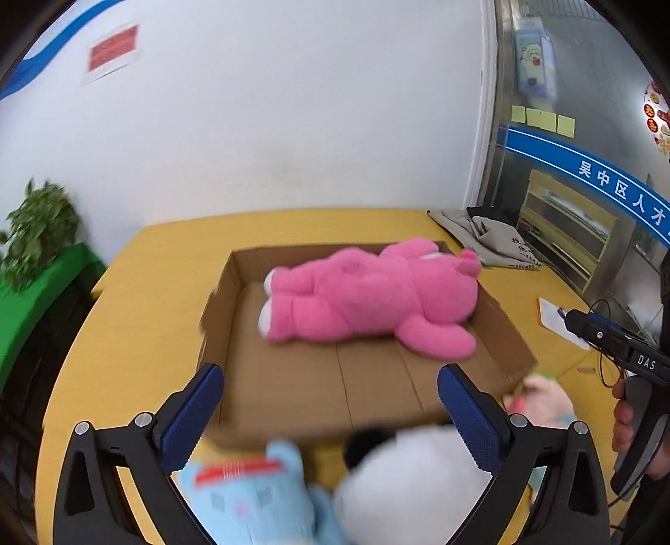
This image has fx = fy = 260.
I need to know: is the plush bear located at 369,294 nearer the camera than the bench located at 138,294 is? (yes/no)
yes
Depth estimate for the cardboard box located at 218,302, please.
356 mm
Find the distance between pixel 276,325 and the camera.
361 mm
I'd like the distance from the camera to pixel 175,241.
663 mm
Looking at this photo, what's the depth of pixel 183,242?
661 mm
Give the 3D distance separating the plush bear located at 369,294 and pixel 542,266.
758 mm
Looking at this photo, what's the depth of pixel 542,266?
673 mm
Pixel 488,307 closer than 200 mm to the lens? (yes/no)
no
